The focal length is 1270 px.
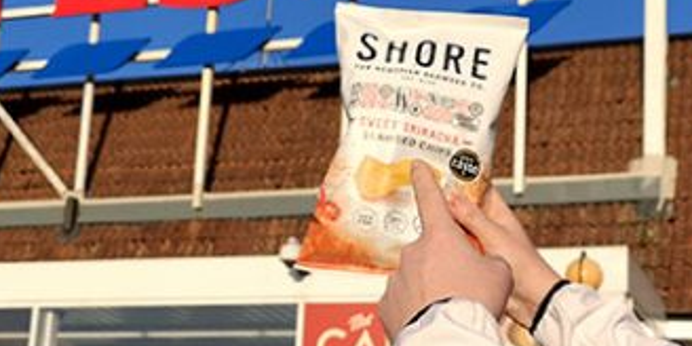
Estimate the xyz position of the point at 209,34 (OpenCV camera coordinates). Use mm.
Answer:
(-1574, -1605, 14873)

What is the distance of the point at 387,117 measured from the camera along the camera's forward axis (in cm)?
251

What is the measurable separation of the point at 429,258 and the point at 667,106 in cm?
1320

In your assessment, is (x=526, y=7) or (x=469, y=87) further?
(x=526, y=7)

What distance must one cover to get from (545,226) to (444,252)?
11030 millimetres

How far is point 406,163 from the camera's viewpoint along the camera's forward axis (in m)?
2.47

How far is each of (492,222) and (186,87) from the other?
47.7 feet

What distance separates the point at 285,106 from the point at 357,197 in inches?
513

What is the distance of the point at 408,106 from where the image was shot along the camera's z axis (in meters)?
2.51

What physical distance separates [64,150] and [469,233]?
14.2 metres

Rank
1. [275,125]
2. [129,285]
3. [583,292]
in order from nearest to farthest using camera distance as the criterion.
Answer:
1. [583,292]
2. [129,285]
3. [275,125]

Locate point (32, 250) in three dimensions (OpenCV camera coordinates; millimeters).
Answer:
(-3496, 861, 14451)

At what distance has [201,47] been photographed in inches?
580

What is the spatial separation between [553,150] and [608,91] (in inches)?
43.3

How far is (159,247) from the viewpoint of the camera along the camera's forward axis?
13913 millimetres

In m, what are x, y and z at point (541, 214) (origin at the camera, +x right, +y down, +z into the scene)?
(2.00, 0.42, 12.92)

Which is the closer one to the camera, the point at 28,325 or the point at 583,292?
the point at 583,292

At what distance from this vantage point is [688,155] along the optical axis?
13823 millimetres

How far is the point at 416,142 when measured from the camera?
248cm

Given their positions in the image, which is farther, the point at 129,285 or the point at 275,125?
the point at 275,125

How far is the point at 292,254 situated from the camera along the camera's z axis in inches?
448

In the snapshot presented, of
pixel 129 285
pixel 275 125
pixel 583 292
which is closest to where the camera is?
pixel 583 292

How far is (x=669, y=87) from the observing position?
14.8 meters
